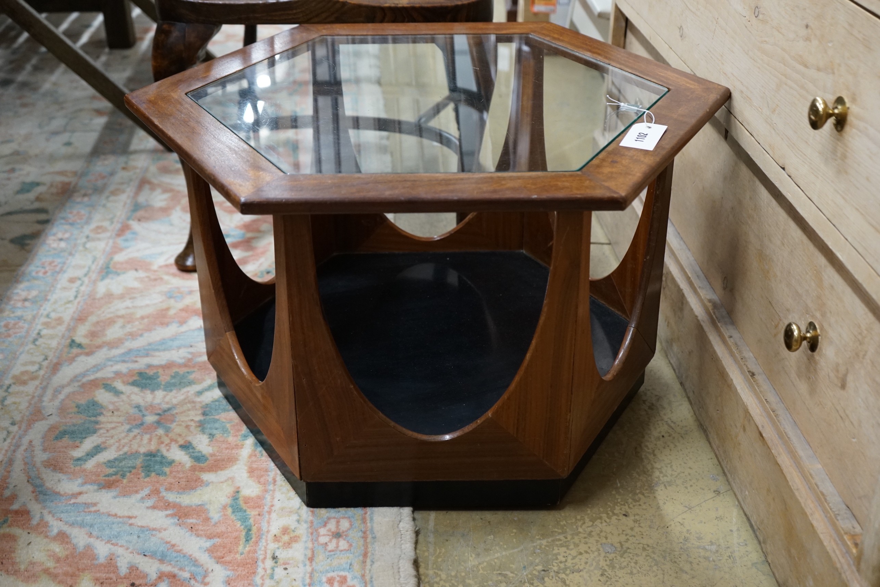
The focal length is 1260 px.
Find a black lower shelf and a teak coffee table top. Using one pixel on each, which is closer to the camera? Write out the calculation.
Black lower shelf: pixel (430, 330), depth: about 152.5 cm
Teak coffee table top: pixel (412, 120), depth: about 132.2 cm
Comparison: 132.2 < 152.5
Closer to the camera: teak coffee table top
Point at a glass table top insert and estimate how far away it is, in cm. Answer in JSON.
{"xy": [428, 105], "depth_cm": 135.5}
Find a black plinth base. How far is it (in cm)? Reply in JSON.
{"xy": [432, 489], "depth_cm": 137.8}
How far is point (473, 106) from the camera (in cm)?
136.3
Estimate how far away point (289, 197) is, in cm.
113.9
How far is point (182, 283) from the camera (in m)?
1.81
